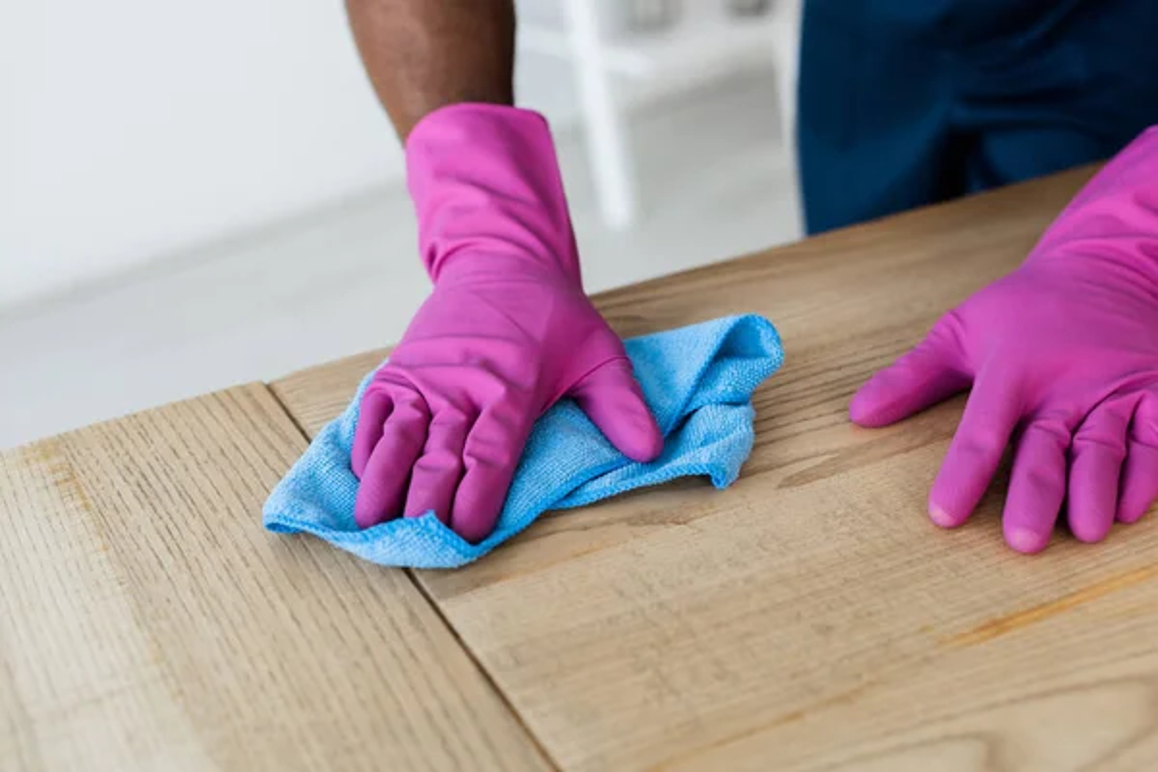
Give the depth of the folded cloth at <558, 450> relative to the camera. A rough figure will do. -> About 1.13 m.
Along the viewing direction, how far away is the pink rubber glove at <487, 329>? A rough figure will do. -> About 1.19 m.
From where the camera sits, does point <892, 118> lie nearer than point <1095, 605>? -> No.
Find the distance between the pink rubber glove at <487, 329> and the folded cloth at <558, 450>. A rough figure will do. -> About 0.10 m.
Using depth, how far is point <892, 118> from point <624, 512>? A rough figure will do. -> About 0.64 m.
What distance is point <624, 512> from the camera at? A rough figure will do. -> About 1.10 m.
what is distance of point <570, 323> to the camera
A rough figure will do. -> About 1.20 m.
